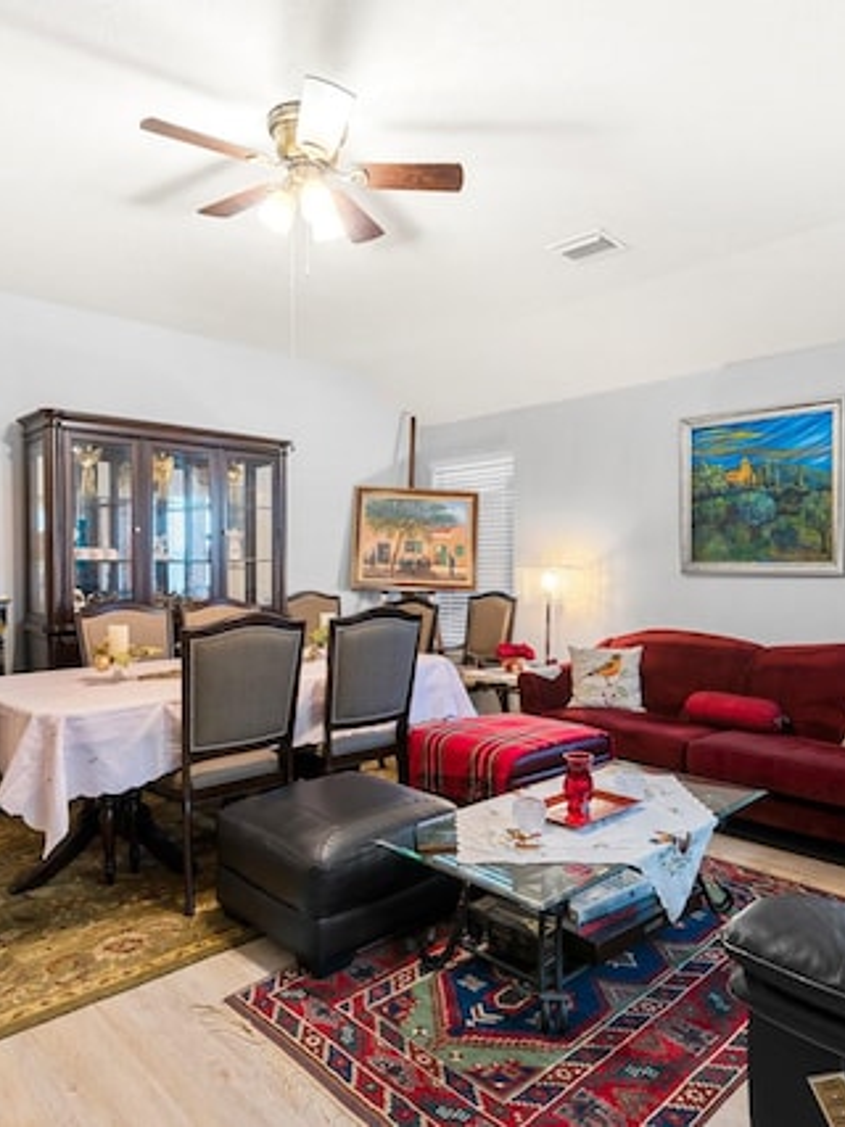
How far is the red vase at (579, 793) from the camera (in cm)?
255.3
